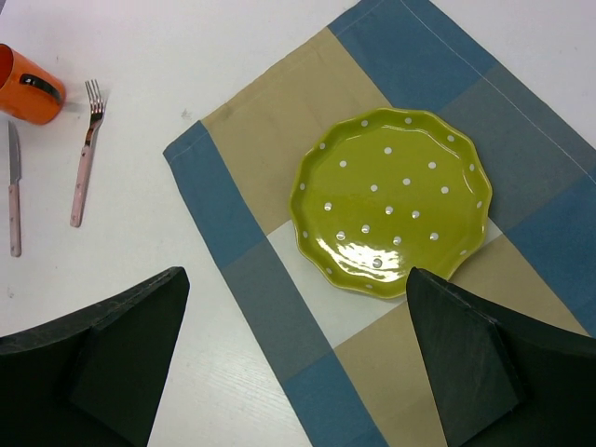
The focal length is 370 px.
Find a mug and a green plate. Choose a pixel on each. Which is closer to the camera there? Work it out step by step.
Mug: at (32, 95), depth ~ 51.9 cm
Green plate: at (392, 193), depth ~ 37.4 cm
Comparison: 37.4 < 51.9
Closer to the camera: green plate
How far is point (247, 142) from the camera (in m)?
0.443
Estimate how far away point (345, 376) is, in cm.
35.2
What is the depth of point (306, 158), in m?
0.397
